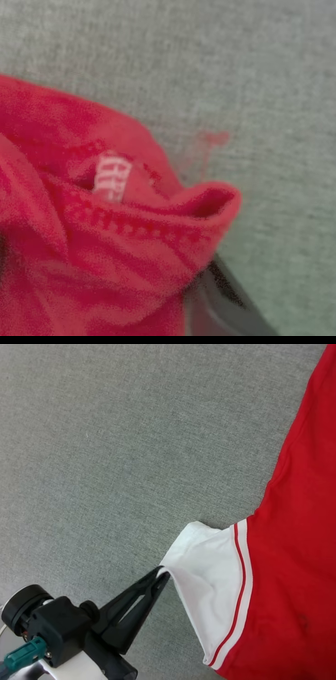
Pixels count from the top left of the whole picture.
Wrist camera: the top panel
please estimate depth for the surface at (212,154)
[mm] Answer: 128 millimeters
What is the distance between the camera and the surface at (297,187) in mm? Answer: 132 millimeters
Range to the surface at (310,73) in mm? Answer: 137 millimeters
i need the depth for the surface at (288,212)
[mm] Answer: 130 millimeters
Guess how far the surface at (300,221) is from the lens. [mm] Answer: 130 millimeters
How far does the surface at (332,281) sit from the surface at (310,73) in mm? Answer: 59 millimeters
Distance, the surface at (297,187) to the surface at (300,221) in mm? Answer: 10 millimeters
